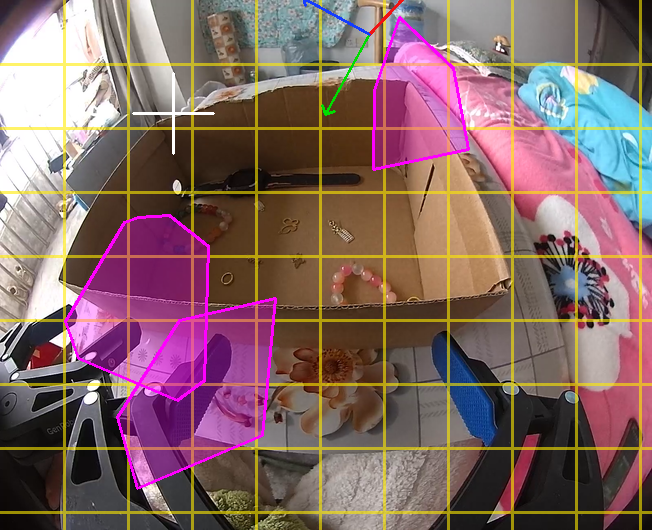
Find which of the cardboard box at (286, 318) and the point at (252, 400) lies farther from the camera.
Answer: The point at (252, 400).
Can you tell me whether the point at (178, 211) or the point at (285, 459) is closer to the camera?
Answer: The point at (178, 211).
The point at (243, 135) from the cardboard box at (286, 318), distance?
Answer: 266 mm.
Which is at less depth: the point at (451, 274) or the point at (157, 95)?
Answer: The point at (451, 274).
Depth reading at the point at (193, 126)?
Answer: 248 mm.
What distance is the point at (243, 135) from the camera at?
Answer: 268 mm.
